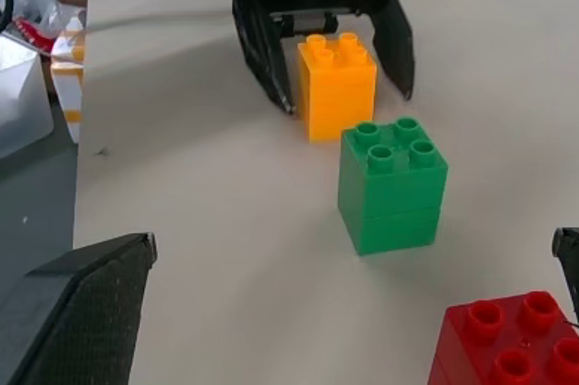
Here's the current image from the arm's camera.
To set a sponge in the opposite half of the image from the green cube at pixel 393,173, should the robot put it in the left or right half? Left
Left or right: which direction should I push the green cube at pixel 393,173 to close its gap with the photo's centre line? Left
